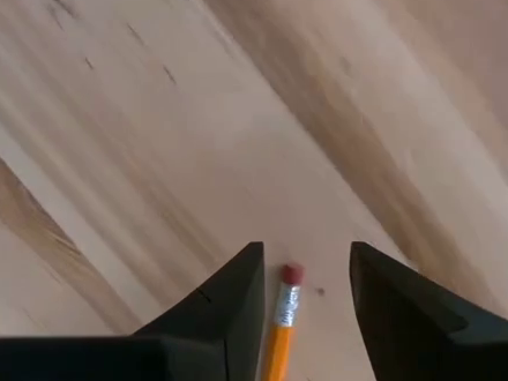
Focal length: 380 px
> sideways and vertical correction to aim the gripper at the pencil @ column 278, row 342?
(a) 1.0cm left / 3.7cm up
(b) 1.0cm left / 3.7cm down
(b)
> Along the approach axis only, how far from the fingertips to the pencil @ column 278, row 342?
0.6cm
> Where's the red eraser @ column 291, row 277 relative to you, gripper frame, all three ways?
0.6cm left / 1.5cm down / 1.2cm forward
